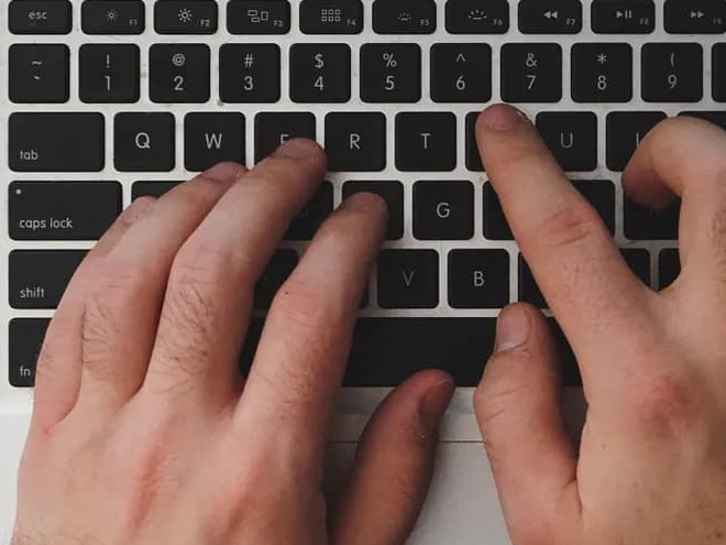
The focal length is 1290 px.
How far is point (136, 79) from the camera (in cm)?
34.3
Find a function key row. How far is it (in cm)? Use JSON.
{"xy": [539, 13], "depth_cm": 34.5}
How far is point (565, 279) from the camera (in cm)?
32.7
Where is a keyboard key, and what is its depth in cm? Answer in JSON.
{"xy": [62, 209], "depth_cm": 34.5}
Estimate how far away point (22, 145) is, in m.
0.343
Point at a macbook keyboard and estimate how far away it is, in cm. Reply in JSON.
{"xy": [587, 108], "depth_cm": 34.6}
